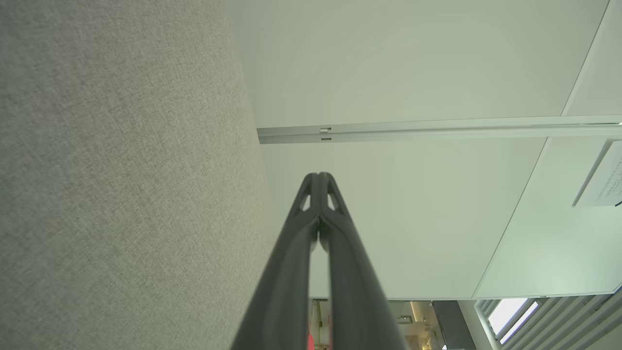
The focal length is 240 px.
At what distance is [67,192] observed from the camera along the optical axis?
126mm

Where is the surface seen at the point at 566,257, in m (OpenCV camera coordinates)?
(1.101, 0.390, 0.958)

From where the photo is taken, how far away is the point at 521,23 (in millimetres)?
588

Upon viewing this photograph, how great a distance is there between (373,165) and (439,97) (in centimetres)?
30.3

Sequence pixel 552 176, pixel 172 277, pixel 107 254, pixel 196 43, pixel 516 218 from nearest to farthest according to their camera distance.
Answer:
pixel 107 254
pixel 172 277
pixel 196 43
pixel 552 176
pixel 516 218

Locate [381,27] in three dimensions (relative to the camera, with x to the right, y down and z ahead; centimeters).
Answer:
(18.8, -37.6, 63.1)

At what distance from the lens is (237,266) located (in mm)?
327

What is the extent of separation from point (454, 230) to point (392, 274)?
1.264 feet

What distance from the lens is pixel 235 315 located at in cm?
31.9

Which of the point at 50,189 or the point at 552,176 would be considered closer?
the point at 50,189

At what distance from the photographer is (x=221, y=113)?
29.9cm

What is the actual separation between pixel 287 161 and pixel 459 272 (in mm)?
971

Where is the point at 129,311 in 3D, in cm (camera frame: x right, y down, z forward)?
(-13.1, 10.5, 16.4)

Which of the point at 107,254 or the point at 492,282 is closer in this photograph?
the point at 107,254

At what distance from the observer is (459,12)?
594 mm

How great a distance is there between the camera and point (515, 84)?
66.4cm

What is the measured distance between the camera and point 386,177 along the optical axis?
2.918ft

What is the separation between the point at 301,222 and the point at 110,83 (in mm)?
166

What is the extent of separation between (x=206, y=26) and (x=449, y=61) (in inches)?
25.98

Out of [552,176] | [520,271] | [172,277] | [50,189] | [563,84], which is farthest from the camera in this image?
[520,271]

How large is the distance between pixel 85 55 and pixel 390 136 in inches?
30.51

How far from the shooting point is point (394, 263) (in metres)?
1.138
